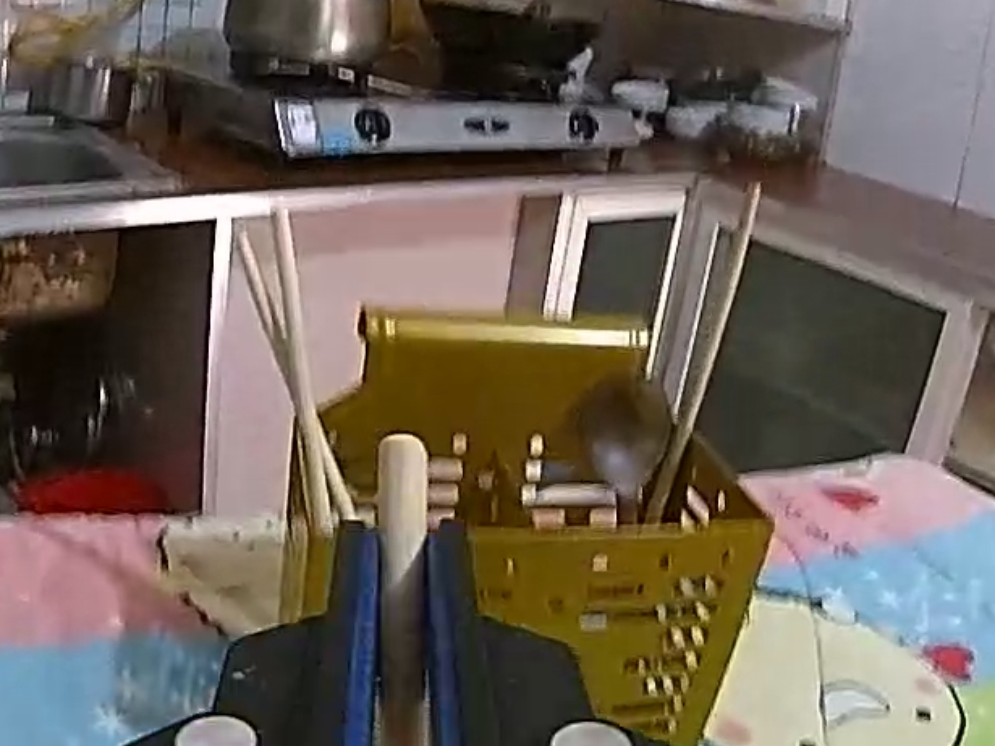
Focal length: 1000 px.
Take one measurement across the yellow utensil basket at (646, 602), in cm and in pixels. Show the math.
True size: about 16.4 cm
Opposite edges: (378, 310), (741, 625)
Size in the image = sqrt((741 - 378)^2 + (625 - 310)^2) = 481 px
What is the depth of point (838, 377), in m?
1.514
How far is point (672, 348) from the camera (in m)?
1.760
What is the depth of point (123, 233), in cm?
129.9
